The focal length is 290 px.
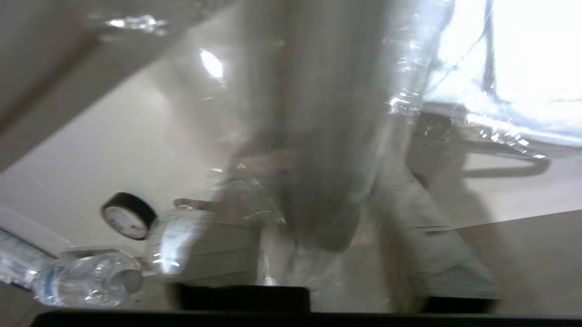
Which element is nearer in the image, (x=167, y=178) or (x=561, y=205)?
(x=561, y=205)

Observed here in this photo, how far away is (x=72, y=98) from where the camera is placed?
0.285 meters

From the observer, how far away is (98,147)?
1.041 ft

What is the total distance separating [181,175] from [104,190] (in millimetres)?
126

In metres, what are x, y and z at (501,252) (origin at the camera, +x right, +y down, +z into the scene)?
(0.172, 0.071, 0.241)

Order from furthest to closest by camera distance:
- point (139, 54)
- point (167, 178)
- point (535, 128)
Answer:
1. point (167, 178)
2. point (139, 54)
3. point (535, 128)

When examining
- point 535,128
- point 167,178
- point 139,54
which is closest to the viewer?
point 535,128

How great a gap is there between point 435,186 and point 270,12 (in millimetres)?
178

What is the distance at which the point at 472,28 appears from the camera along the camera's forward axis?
0.156 meters

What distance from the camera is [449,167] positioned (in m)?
0.218

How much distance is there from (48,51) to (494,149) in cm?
36.1

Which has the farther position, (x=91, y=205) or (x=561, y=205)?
(x=91, y=205)

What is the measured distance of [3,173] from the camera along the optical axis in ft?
1.280

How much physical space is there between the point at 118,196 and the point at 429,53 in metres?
0.349

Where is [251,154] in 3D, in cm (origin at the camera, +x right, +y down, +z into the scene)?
(-3.7, -1.1, 25.7)

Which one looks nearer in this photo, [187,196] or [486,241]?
[486,241]

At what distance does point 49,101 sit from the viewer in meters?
0.294

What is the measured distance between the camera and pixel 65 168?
35.4cm

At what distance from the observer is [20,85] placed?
0.281 metres

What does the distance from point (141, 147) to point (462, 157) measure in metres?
0.294

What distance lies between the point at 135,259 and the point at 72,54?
0.962 ft

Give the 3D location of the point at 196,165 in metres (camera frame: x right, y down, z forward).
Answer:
(-0.098, -0.001, 0.296)

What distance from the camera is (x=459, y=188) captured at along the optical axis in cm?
22.8
